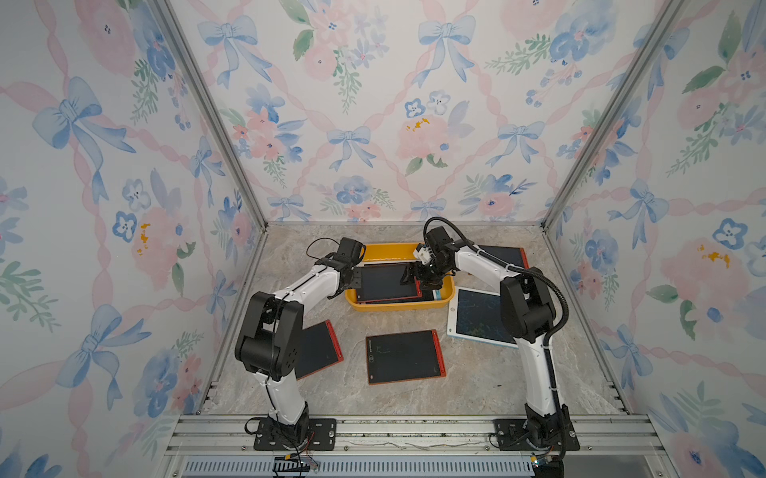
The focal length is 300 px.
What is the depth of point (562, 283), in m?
1.061
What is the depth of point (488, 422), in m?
0.787
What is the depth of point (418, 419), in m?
0.788
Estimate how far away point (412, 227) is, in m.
1.225
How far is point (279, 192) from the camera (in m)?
1.149
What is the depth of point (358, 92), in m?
0.876
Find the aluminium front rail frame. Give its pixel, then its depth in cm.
(366, 447), 74.4 cm
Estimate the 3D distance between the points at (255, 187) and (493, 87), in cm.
87.9
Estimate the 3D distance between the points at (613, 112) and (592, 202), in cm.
28.1
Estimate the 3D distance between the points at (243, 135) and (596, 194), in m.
1.173
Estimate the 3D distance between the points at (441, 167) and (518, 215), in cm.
42.4
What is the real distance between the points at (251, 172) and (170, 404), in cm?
75.1
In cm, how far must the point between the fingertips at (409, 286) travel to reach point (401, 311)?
8.8
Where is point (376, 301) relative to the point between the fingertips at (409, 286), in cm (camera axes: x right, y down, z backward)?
-11.2, 4.8, 2.0
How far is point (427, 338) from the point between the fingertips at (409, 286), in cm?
17.8
